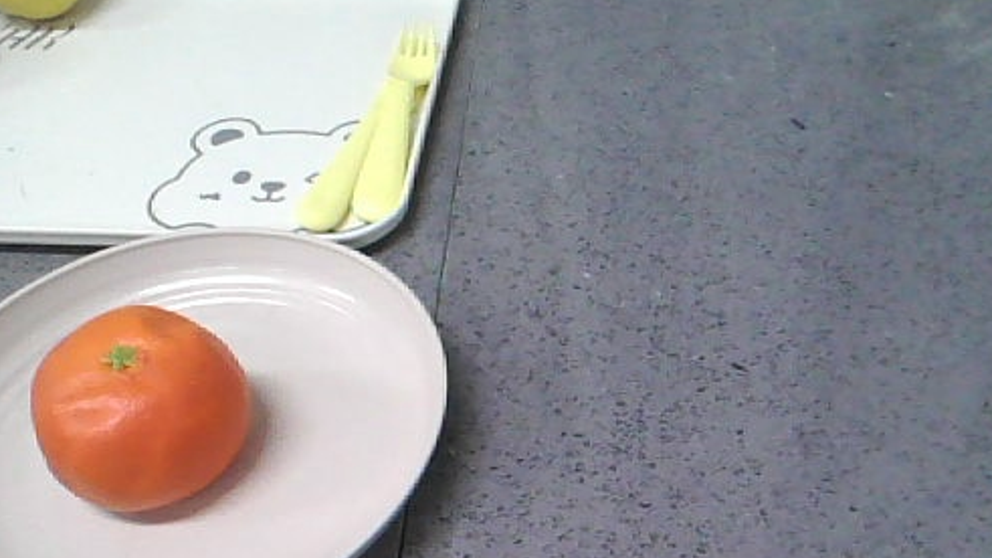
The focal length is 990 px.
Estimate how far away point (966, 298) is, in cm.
39.1
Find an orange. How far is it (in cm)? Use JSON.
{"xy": [140, 407], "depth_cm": 32.8}
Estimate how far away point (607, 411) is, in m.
0.366
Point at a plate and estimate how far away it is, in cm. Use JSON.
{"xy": [338, 415], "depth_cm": 37.4}
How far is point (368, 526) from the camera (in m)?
0.317
